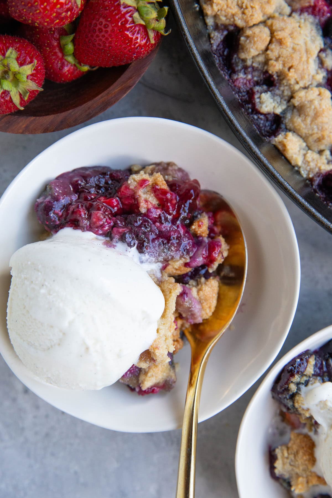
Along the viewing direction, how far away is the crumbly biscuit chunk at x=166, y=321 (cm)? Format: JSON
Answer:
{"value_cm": 28.8}
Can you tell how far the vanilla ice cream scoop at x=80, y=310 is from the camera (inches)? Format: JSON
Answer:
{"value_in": 10.3}
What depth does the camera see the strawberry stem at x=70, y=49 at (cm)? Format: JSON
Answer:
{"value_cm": 29.1}
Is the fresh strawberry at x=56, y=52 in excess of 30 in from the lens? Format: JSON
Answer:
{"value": false}
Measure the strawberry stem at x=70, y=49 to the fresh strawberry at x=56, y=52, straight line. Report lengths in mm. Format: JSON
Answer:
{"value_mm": 7}
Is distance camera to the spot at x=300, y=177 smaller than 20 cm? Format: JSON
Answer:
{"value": false}
